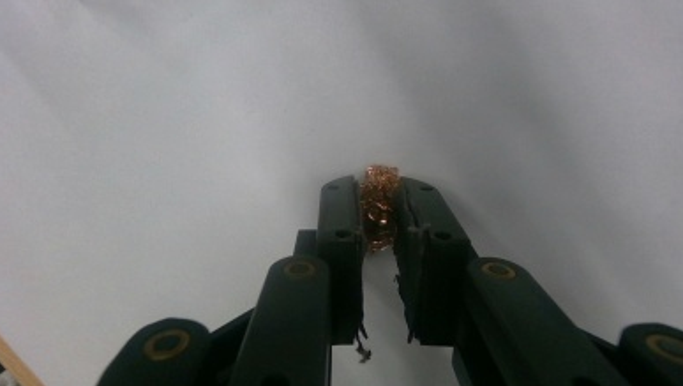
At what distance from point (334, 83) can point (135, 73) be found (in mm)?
57

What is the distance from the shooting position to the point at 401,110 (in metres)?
0.109

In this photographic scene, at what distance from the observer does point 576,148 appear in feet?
0.362

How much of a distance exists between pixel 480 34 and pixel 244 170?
7.7 cm

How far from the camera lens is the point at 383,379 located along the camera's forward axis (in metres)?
0.120

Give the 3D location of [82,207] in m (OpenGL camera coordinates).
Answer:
(-0.078, -0.004, -0.113)

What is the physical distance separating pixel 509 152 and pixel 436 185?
2.3cm

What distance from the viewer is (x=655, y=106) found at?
0.109 meters

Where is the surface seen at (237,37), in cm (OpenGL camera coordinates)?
(-2.9, 4.3, -10.6)

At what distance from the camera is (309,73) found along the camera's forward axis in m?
0.108

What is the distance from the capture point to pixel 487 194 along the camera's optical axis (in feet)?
0.368

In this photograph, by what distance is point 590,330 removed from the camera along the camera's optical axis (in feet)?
0.387

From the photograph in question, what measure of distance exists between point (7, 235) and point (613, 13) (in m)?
0.187

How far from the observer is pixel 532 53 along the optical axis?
0.107 metres

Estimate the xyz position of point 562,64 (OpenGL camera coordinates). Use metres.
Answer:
(0.062, 0.036, -0.107)

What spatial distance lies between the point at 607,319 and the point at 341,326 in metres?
0.093

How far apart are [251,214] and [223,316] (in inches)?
1.32

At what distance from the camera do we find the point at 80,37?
106mm
